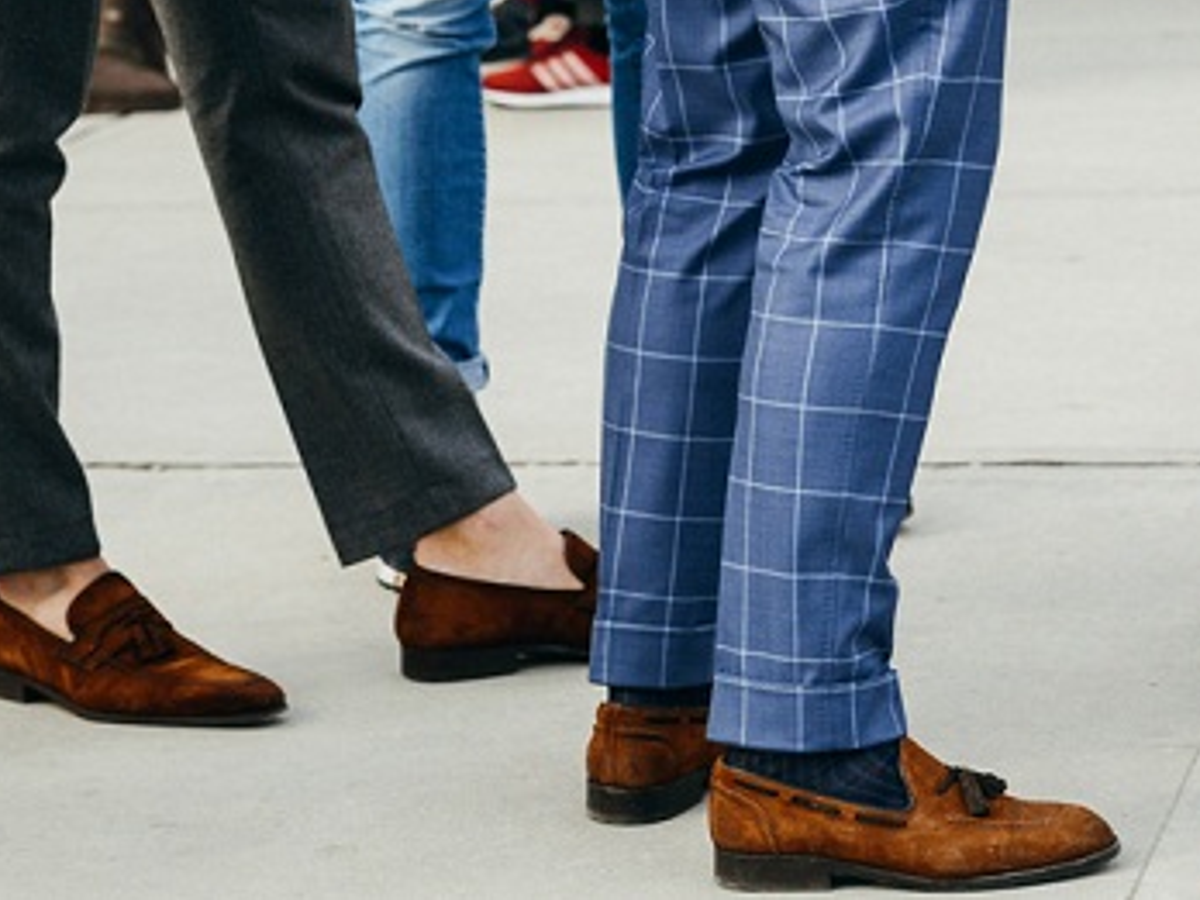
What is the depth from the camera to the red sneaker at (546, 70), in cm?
719.5
